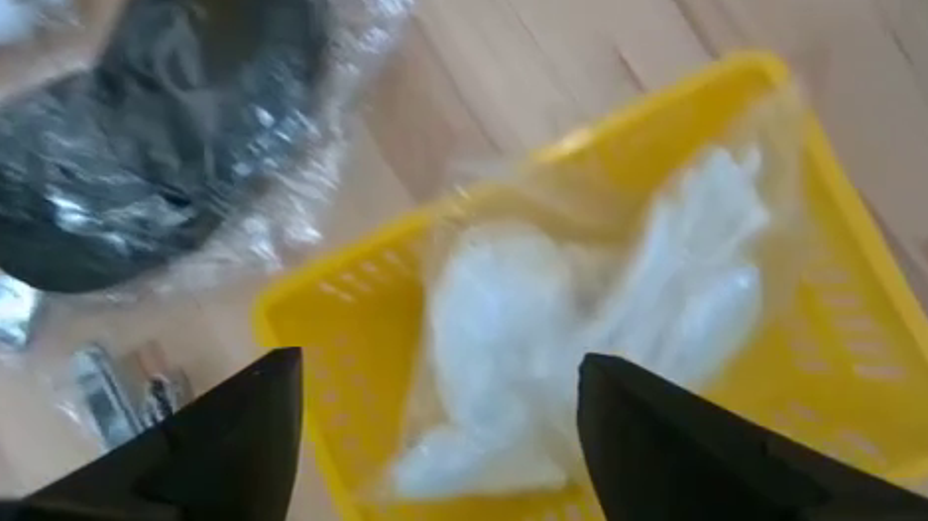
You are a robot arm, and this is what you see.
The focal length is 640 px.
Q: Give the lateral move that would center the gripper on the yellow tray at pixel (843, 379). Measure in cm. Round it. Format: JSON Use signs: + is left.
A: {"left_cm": -12}
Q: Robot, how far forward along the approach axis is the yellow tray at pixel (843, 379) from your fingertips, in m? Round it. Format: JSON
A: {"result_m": 0.06}
